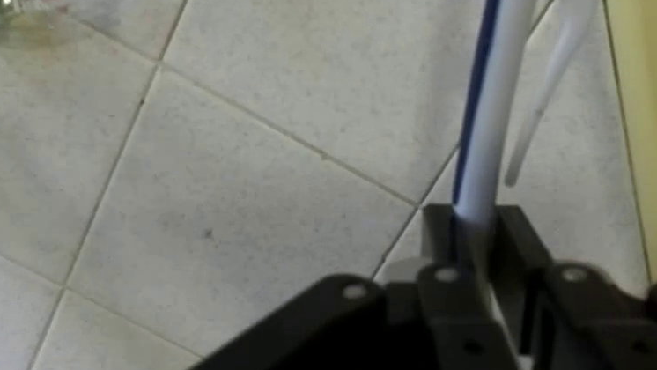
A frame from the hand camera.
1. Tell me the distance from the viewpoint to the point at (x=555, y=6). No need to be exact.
~21 centimetres
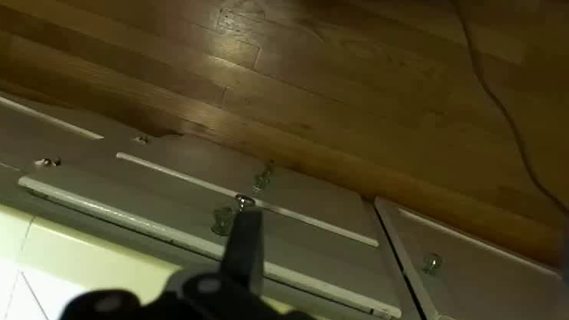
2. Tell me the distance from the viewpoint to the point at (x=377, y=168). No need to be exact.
~143 centimetres
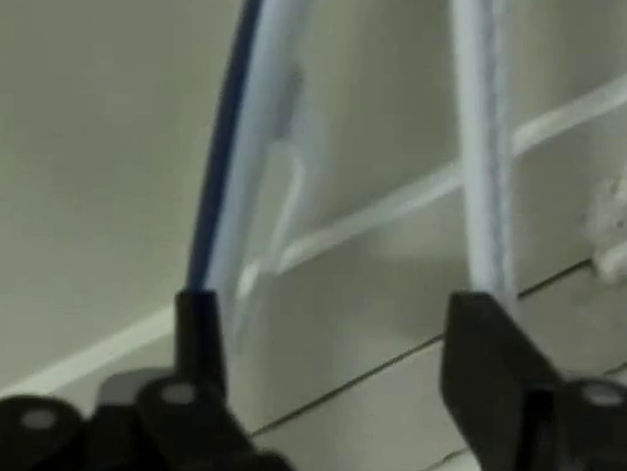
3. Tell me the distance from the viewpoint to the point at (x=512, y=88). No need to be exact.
~21 centimetres
